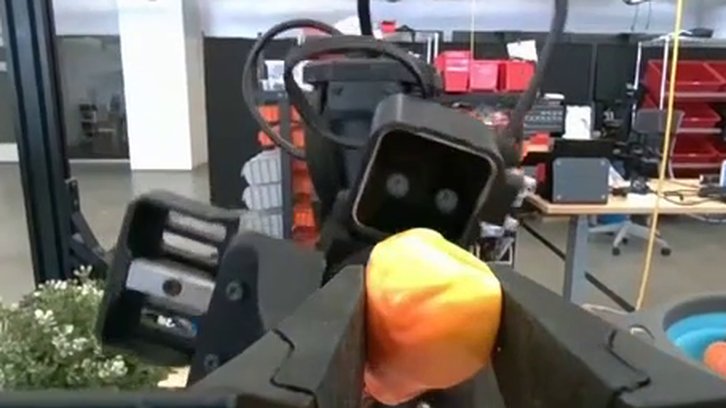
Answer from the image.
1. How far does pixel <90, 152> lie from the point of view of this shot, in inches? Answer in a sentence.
From the viewpoint of this photo, pixel <90, 152> is 197.6 inches away.
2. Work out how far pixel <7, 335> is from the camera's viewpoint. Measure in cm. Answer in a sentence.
The camera is separated from pixel <7, 335> by 42.3 centimetres.
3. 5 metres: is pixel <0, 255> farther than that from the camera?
No
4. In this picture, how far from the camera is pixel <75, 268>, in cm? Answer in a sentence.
The camera sees pixel <75, 268> at a depth of 53.1 centimetres.
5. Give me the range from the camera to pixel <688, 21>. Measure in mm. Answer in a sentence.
The z-distance from the camera to pixel <688, 21> is 4859 millimetres.
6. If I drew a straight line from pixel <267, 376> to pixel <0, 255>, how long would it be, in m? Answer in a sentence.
Measured in 3D, the distance from pixel <267, 376> to pixel <0, 255> is 4.213 metres.
